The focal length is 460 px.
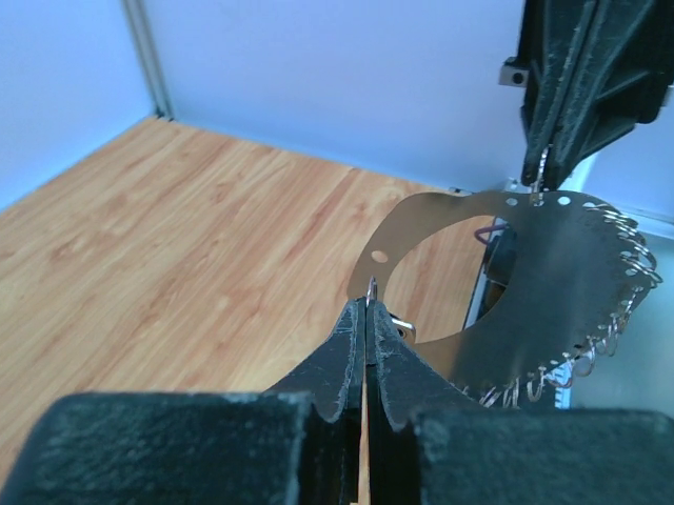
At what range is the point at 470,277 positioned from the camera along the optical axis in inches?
24.24

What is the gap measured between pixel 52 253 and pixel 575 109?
2.290 feet

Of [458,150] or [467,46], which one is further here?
[458,150]

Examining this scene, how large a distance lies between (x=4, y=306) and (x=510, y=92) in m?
0.76

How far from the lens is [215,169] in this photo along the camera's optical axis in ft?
2.65

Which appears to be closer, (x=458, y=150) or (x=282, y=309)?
(x=282, y=309)

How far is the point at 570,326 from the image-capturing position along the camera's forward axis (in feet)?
0.46

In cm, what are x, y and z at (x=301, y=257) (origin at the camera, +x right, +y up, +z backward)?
(-4.8, -0.7, -64.8)

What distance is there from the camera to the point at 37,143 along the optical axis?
775mm

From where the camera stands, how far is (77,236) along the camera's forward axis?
0.68m

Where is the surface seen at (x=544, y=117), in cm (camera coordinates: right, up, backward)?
(7.6, 5.0, -16.1)

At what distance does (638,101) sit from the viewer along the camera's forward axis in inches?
7.59

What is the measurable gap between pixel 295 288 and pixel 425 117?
0.38 metres

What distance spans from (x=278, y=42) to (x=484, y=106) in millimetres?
369

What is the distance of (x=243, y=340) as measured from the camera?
54.9 centimetres

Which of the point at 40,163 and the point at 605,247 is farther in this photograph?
the point at 40,163

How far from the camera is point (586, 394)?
483 millimetres

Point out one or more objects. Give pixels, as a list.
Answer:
- keyring [547,295]
